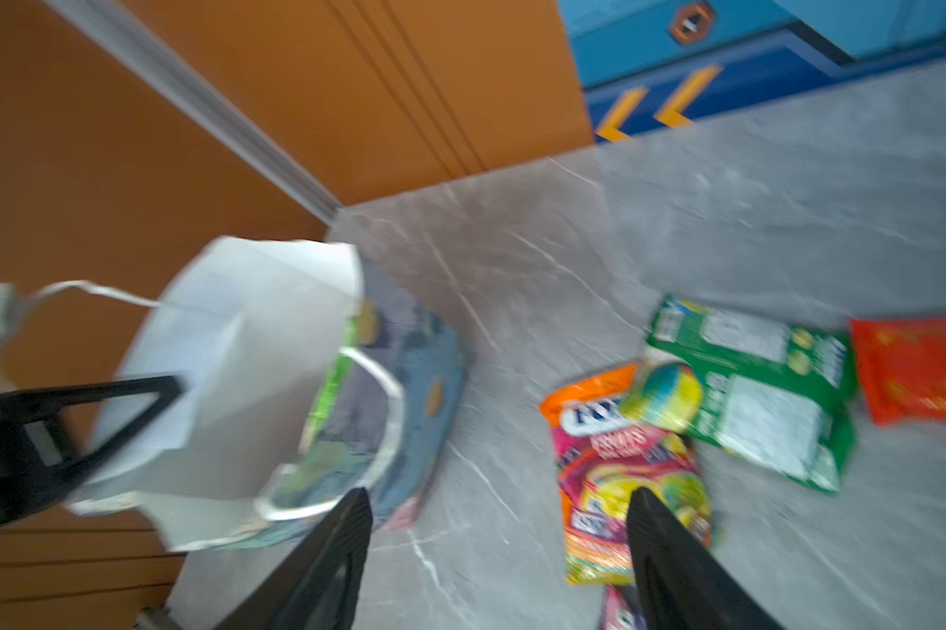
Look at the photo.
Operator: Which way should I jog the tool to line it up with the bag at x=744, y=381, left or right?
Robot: Right, judging by the image.
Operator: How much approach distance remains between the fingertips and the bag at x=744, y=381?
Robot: 7.1 in or so.
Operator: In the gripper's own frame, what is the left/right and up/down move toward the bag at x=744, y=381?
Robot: The gripper should go 8.1 in right and 3.9 in down.
